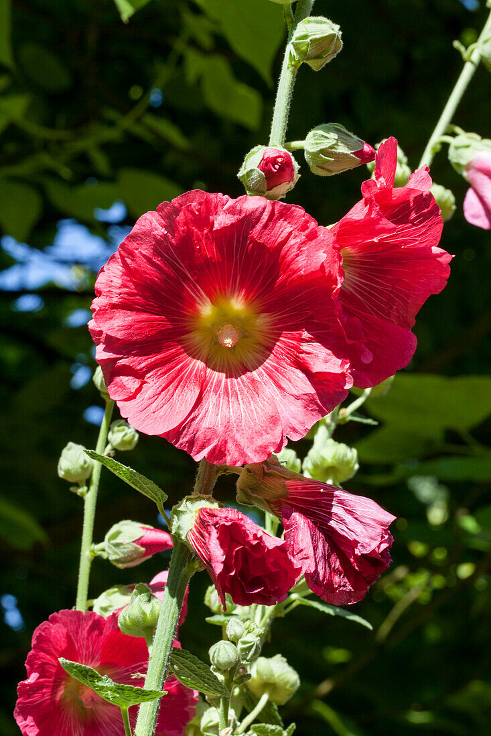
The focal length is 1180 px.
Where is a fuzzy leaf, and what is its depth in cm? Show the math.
Position in the image: (109, 686)
Edge pixels: (58, 660), (155, 699)
Size in pixels = sqrt((155 - 58)^2 + (699 - 660)^2) = 105 px
Actual size: about 3.5 cm
Depth = focal length * actual size / size in pixels = 1180 * 3.5 / 105 = 39.3 cm
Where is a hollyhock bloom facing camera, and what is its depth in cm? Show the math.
Position in the image: (222, 326)
Edge pixels: (194, 191), (249, 461)
Size in pixels = sqrt((249 - 194)^2 + (461 - 191)^2) = 276 px
Actual size: about 10.0 cm
Depth = focal length * actual size / size in pixels = 1180 * 10.0 / 276 = 42.8 cm
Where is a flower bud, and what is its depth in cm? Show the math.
Position in the image: (132, 543)
Edge pixels: (96, 549), (171, 537)
Size in pixels = sqrt((171 - 96)^2 + (549 - 537)^2) = 76 px
Actual size: about 3.3 cm
Depth = focal length * actual size / size in pixels = 1180 * 3.3 / 76 = 51.2 cm
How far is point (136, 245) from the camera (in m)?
0.422
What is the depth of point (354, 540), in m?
0.421
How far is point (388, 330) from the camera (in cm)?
44.4
